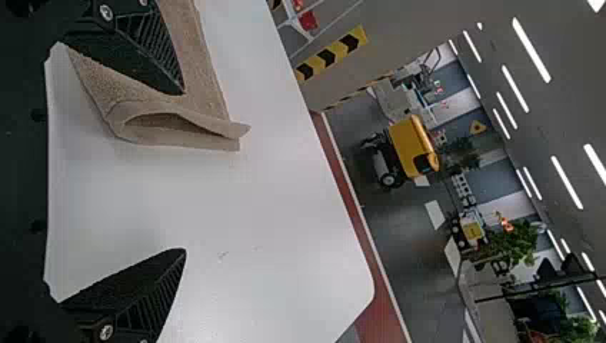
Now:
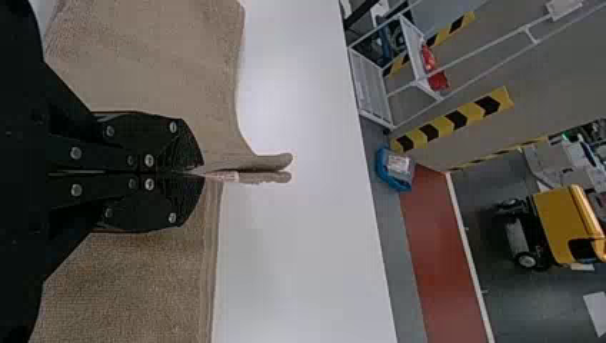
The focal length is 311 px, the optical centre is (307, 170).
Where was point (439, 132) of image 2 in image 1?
[313, 70]
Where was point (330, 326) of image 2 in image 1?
[284, 130]
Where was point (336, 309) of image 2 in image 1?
[284, 121]
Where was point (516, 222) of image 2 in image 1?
[378, 153]
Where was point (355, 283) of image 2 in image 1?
[292, 111]
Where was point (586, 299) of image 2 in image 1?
[427, 205]
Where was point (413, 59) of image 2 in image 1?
[285, 1]
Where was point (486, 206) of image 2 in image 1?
[355, 142]
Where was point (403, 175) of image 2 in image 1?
hidden
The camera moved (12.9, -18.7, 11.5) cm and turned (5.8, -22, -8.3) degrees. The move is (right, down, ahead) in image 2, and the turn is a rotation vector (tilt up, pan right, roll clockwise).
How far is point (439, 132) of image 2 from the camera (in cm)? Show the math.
Same point in image 1: (313, 70)
Lens distortion: small
Corrected for the turn = (313, 70) rotated by (-5.8, 22, 8.3) degrees = (451, 107)
Shift in y = 107 - 132 = -25 px
Pixels from centre = 107 - 170 = -63 px
Depth = (focal length × move down - pixels from centre × move ahead) / shift = (311 × (-18.7) - (-63) × 11.5) / (-25) = (-5815.7 - (-724.5)) / (-25) = -5091.2 / (-25) = 203.6 cm
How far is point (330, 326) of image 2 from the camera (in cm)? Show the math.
Same point in image 1: (284, 130)
Lens distortion: small
Corrected for the turn = (284, 130) rotated by (-5.8, 22, 8.3) degrees = (410, 167)
Shift in y = 167 - 326 = -159 px
Pixels from centre = 167 - 170 = -3 px
Depth = (focal length × move down - pixels from centre × move ahead) / shift = (311 × (-18.7) - (-3) × 11.5) / (-159) = (-5815.7 - (-34.5)) / (-159) = -5781.2 / (-159) = 36.4 cm
